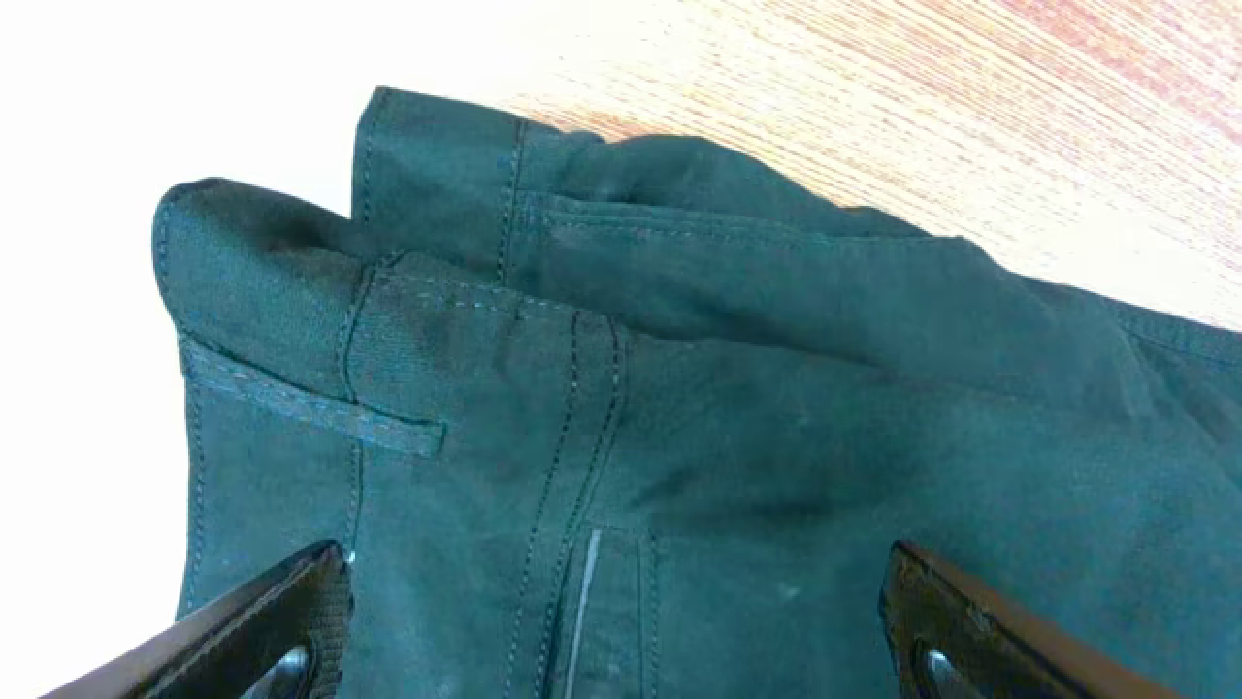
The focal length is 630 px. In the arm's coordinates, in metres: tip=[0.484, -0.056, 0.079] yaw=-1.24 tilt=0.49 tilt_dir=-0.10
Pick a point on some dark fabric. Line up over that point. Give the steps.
Dark fabric: at (618, 379)
Going straight down, the gripper lands at: (554, 467)
Error right in the picture ~ 0.018 m
Error up in the picture ~ 0.025 m
Picture right, in the arm's axes = (cos(yaw), sin(yaw)) = (cos(-1.24), sin(-1.24)) = (0.325, -0.946)
Picture up, in the arm's axes = (-sin(yaw), cos(yaw)) = (0.946, 0.325)
Move = error right * picture right + error up * picture up = 0.018 * (0.325, -0.946) + 0.025 * (0.946, 0.325) = (0.030, -0.009) m
Goal = tip + move = (0.484, -0.056) + (0.030, -0.009) = (0.514, -0.065) m
Length of the move = sqrt(0.030**2 + (-0.009)**2) = 0.031 m
Already lined up (within 0.02 m)? 0.031 >= 0.02, so no
